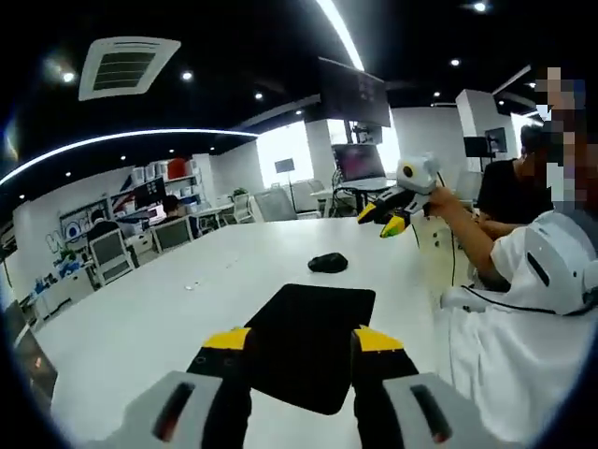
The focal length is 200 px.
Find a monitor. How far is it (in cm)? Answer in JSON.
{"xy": [358, 159], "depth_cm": 104.1}
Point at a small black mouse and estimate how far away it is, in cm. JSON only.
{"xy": [333, 262], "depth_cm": 46.9}
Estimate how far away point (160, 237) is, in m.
1.669
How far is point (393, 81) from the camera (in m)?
2.638
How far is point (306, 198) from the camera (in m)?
5.420
